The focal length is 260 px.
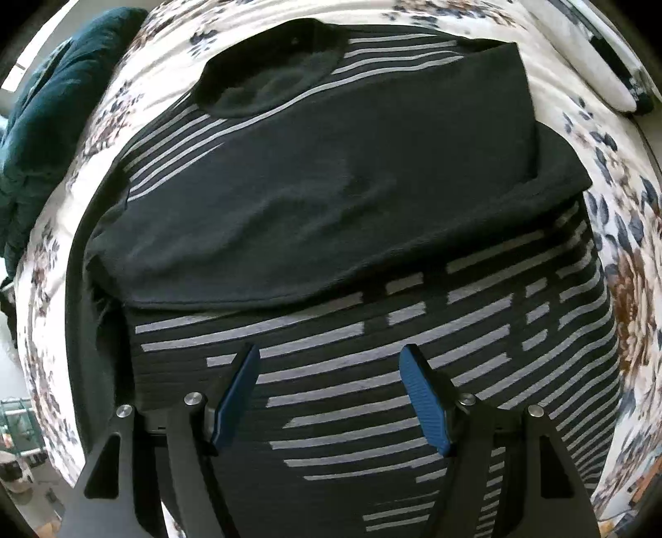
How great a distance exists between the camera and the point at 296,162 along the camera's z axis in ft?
0.475

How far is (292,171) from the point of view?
0.145 meters

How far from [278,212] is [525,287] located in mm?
162

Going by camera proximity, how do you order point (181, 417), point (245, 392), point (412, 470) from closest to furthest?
point (181, 417) → point (245, 392) → point (412, 470)

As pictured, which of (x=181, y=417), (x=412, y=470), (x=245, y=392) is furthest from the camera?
(x=412, y=470)

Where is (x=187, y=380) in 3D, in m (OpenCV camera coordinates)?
(-0.099, 0.070, 0.151)

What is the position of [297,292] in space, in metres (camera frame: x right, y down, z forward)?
(-0.017, 0.007, 0.145)

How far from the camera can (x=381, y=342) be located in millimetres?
137

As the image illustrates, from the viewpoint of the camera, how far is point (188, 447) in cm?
5.0

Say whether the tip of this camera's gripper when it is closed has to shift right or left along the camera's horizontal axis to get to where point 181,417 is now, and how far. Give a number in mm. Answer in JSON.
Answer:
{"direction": "left", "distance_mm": 46}

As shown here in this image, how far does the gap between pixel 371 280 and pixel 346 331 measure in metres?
0.031

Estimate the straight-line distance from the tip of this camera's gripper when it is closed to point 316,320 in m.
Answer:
0.021

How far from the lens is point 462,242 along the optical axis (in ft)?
0.433

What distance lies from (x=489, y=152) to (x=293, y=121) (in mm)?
132

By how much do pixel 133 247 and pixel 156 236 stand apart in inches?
1.17

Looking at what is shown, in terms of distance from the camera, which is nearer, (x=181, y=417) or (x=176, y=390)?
(x=181, y=417)

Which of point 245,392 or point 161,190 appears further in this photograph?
point 161,190

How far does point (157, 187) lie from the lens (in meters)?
0.160

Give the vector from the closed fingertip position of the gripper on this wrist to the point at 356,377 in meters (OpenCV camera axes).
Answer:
(0.015, 0.018, 0.007)

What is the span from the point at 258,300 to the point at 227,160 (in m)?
0.098

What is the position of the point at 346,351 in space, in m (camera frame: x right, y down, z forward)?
(0.011, 0.039, 0.139)

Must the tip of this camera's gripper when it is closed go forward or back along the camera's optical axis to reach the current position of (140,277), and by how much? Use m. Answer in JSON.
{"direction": "forward", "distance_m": 0.030}

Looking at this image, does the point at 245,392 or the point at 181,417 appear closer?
the point at 181,417

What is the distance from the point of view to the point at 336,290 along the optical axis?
144 mm

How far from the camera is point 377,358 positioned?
13.6 centimetres

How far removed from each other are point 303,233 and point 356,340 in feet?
0.221

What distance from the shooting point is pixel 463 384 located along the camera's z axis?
12.6 cm
